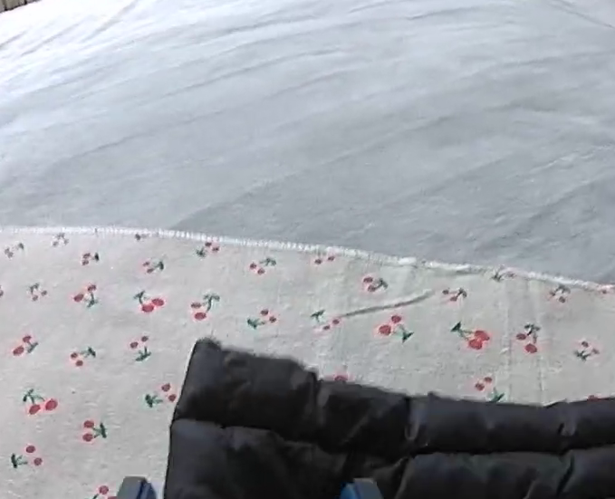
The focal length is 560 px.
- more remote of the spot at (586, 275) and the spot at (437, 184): spot at (437, 184)
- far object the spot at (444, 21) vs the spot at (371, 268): spot at (444, 21)
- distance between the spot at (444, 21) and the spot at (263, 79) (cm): 27.2
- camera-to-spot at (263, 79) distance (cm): 46.7
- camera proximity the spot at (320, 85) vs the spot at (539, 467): spot at (539, 467)
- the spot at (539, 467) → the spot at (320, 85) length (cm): 36.3
